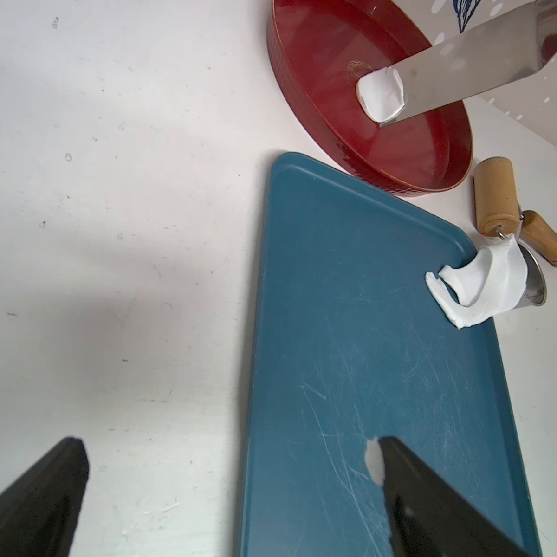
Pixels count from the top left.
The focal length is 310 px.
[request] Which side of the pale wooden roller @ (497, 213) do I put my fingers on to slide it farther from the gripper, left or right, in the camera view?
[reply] left
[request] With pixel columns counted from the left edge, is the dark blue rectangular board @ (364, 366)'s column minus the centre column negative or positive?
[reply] positive
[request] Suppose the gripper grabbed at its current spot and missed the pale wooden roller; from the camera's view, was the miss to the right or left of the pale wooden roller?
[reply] left
